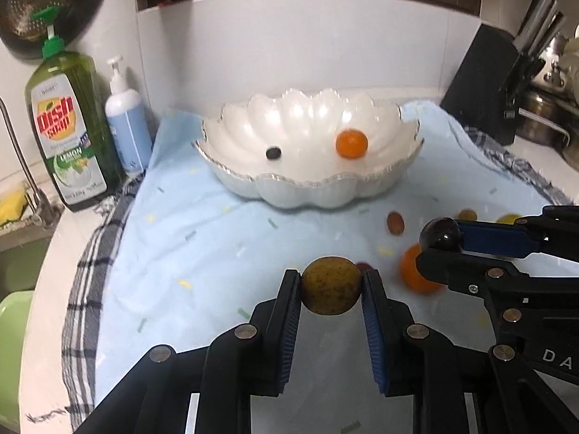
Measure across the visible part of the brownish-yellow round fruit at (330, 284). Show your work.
True size ≈ 2.6 cm
Opposite edges: (319, 314), (342, 257)
Apparent size = √((342 − 319)² + (314 − 257)²) = 61 px
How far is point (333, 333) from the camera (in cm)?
20.7
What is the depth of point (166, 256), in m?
0.253
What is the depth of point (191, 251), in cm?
26.2
